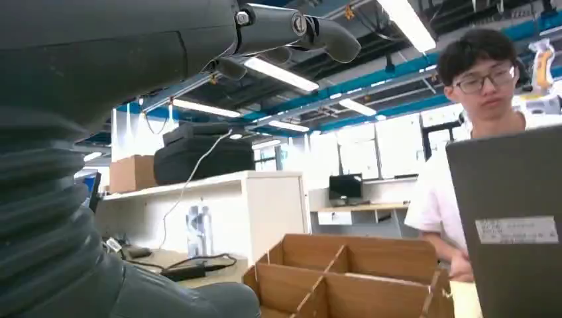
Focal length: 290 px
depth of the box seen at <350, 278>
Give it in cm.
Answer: It's about 28.6 cm away.
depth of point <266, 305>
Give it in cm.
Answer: It's about 34.8 cm away.
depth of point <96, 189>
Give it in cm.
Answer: It's about 126.7 cm away.
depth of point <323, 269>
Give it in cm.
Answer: It's about 35.8 cm away.
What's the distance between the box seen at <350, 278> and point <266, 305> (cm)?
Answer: Straight line: 12.2 cm.
